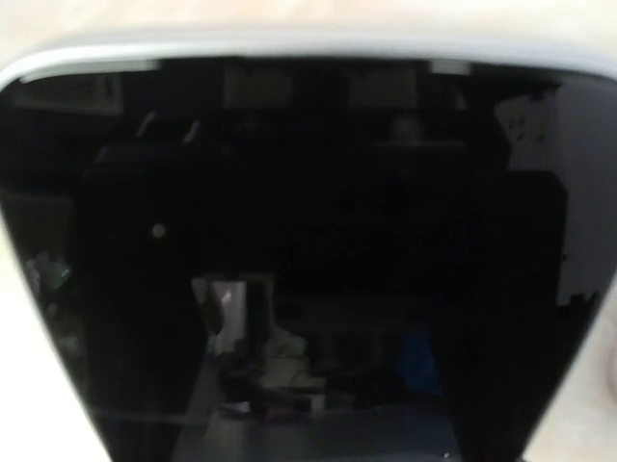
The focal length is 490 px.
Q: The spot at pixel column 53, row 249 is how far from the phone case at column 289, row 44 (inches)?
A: 4.5
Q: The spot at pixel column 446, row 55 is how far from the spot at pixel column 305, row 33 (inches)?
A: 2.1
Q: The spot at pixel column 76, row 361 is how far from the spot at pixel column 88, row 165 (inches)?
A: 2.8
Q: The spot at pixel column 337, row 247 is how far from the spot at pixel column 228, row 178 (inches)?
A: 1.8
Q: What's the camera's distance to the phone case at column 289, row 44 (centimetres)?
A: 17.2
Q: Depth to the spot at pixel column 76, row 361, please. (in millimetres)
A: 167
